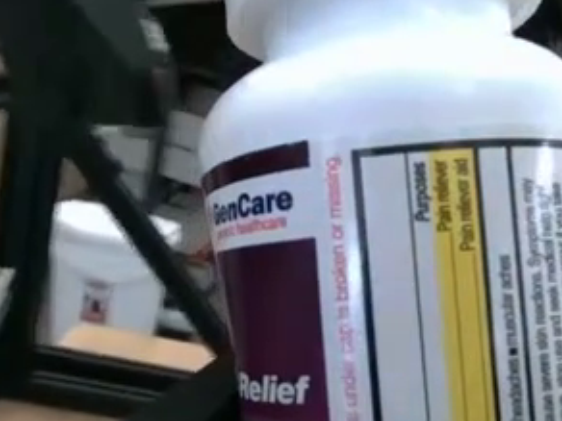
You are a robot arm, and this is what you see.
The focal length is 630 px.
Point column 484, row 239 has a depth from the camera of 6.8 centimeters.
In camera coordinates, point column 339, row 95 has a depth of 7.1 centimeters.
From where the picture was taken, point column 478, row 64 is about 7.1 centimeters away.
